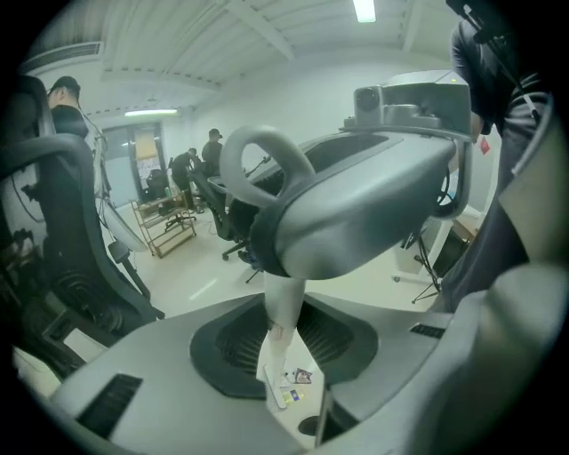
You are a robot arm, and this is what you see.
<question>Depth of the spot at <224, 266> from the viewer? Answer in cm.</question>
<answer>roughly 130.4 centimeters</answer>
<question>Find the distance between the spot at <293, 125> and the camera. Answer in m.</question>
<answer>roughly 1.851 meters</answer>
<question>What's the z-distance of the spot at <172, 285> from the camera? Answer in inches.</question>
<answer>roughly 40.1 inches</answer>
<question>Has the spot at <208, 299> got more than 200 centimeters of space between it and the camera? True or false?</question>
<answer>false</answer>
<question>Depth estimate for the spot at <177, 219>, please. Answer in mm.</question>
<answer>roughly 2178 millimeters</answer>
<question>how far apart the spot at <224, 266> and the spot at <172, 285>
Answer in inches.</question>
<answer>roughly 22.0 inches</answer>
